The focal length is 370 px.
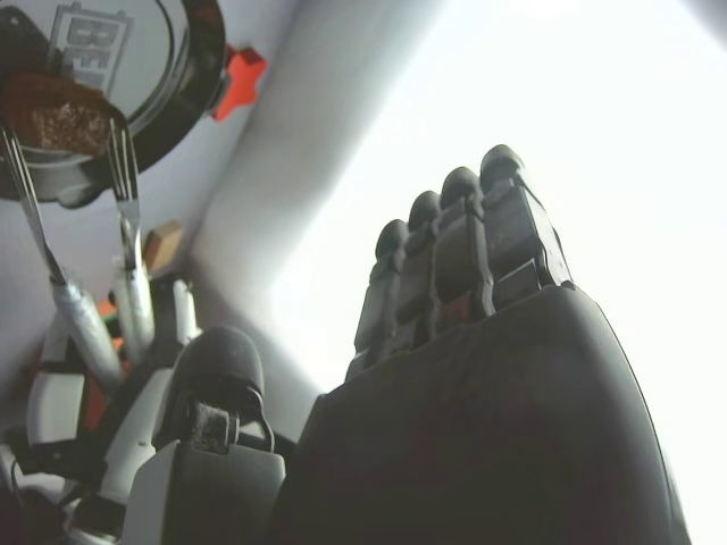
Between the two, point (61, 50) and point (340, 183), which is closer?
point (61, 50)

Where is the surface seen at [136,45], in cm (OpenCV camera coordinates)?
(-14.3, -13.9, 20.9)

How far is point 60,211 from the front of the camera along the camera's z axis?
262 millimetres

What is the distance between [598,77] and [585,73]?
0.035 ft

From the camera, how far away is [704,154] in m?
0.304

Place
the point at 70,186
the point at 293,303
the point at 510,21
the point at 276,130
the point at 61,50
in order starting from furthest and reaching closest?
the point at 293,303 > the point at 276,130 > the point at 510,21 > the point at 70,186 > the point at 61,50

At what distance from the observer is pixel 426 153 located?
1.171ft

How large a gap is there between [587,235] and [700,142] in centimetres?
11.0

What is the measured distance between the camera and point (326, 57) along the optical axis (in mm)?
331

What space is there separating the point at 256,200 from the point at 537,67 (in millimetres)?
306

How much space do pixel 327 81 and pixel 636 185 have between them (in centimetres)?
29.2

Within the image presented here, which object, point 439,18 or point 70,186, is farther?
point 439,18

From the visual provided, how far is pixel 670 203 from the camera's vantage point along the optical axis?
1.080 feet

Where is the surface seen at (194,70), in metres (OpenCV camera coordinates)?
(-0.129, -0.146, 0.247)

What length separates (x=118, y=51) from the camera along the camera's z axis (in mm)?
202

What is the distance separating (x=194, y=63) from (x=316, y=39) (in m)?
0.125

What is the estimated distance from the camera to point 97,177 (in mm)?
239

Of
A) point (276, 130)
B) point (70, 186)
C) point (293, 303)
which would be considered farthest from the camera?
point (293, 303)

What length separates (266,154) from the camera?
390 mm

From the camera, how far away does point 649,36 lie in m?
0.277

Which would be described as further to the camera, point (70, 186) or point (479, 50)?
point (479, 50)

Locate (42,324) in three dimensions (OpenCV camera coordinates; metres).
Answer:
(-0.319, 0.032, 0.339)

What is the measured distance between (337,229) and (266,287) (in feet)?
0.445
